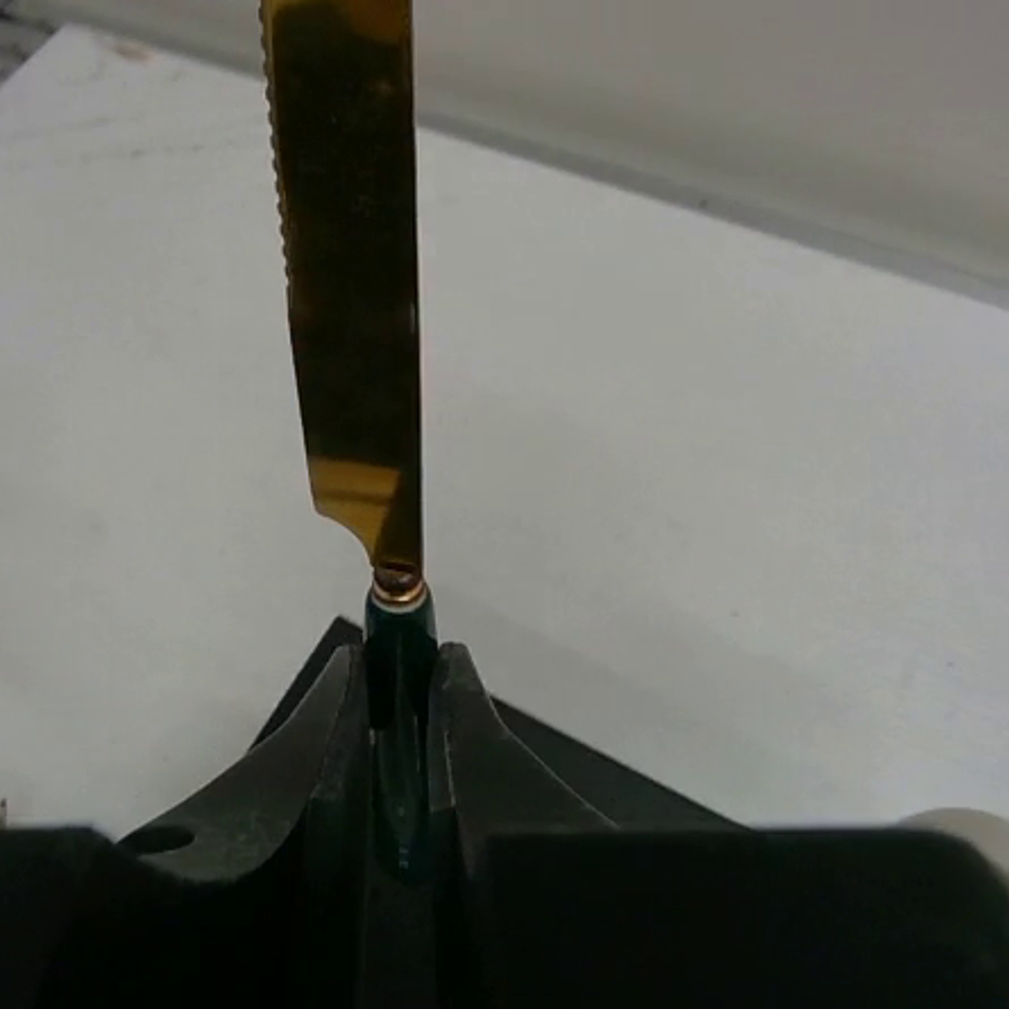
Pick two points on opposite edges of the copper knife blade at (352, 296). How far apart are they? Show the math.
Actual size ≈ 1.4 cm
Edge pixels: (289, 299), (415, 294)
Apparent size = √((415 - 289)² + (299 - 294)²) = 126 px
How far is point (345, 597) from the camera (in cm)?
38.4
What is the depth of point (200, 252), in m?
0.479
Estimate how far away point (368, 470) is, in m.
0.111
